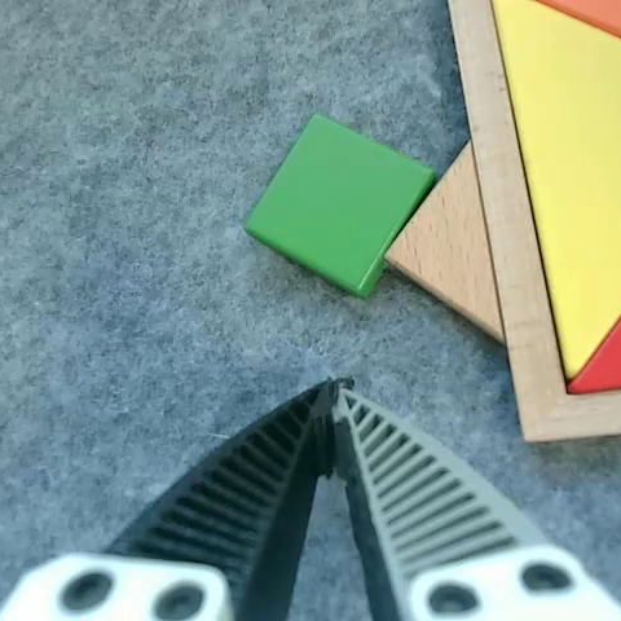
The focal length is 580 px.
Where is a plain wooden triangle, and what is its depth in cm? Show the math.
Location: (452, 246)
Endpoints: (386, 259), (486, 241)
Size in the image = sqrt((486 - 386)^2 + (259 - 241)^2) = 102 px
Real size: about 2.4 cm
Depth = focal length * real size / size in the image = 580 * 2.4 / 102 = 13.6 cm
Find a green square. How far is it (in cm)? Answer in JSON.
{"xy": [339, 199], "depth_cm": 14.5}
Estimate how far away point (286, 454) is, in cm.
10.5
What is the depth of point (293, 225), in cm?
14.7
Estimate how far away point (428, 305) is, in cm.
14.6
